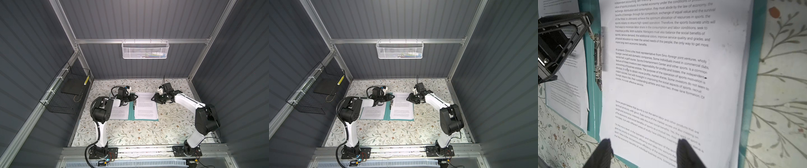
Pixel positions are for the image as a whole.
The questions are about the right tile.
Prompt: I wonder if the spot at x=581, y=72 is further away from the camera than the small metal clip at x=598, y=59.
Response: Yes.

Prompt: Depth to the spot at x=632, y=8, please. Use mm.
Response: 199 millimeters.

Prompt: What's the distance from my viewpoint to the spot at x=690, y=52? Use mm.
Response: 180 millimeters.

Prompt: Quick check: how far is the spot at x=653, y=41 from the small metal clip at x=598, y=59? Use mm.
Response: 110 millimeters.

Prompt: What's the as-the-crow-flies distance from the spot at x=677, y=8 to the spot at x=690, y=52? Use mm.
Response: 50 millimeters.

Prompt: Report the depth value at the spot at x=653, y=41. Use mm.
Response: 198 millimeters.

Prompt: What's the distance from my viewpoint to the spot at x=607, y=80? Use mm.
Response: 254 millimeters.

